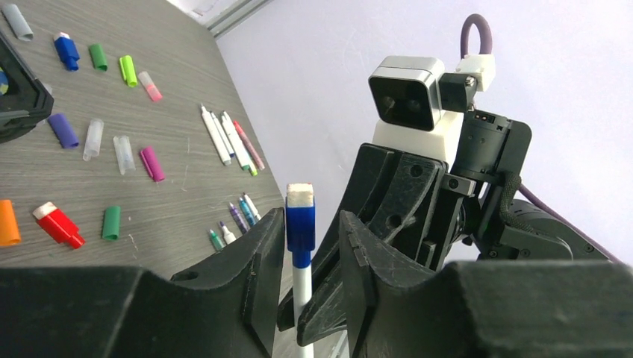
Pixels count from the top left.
Prompt: Which way is the blue pen cap seen at <62, 128> from the gripper, left or right?
Response: I'm going with left.

Prompt: Which is nearer the gripper, the small green pen cap seen at <113, 212> or the white pen seen at <210, 124>?
Response: The nearer one: the small green pen cap.

